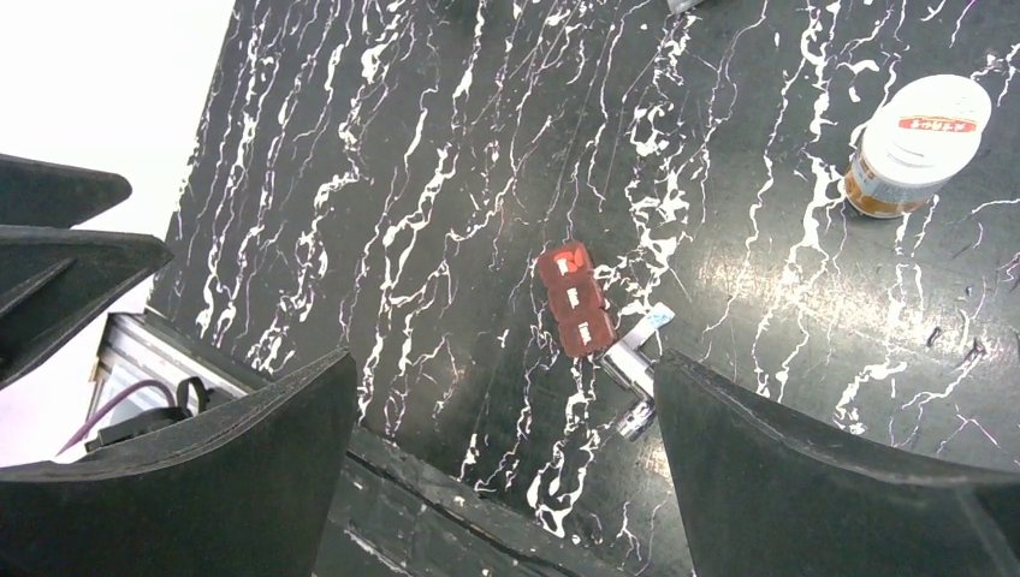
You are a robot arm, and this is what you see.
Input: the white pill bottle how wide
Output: 48 millimetres
